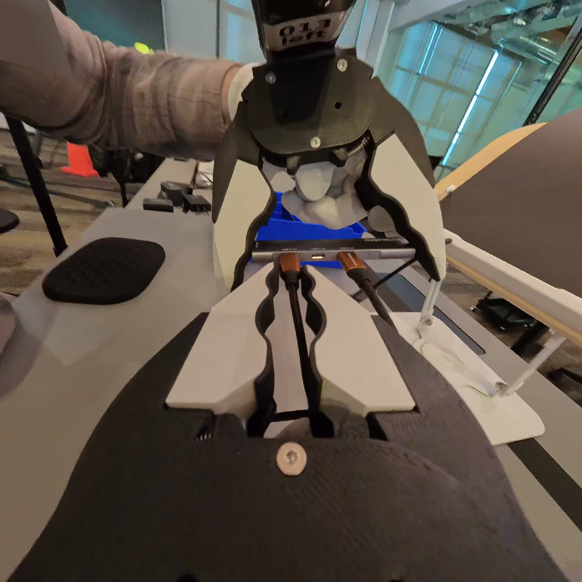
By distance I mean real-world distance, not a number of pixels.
Between the point at column 21, row 183 and the point at column 36, row 212, what's the distance? -> 70.4 cm
What is the distance between the camera and the point at column 34, row 308? -> 31.5 cm
What's the camera depth reading for the point at column 153, row 293? -> 38.1 cm
Identify the one closer to the camera: the point at column 21, row 183 or the point at column 334, row 157. -> the point at column 334, row 157
What's the range from the camera to the point at column 36, row 212? -> 199.9 cm
What's the camera depth reading for the point at column 313, row 220? -> 20.6 cm
Is the point at column 113, row 2 in excess of 100 cm from the lens? -> yes
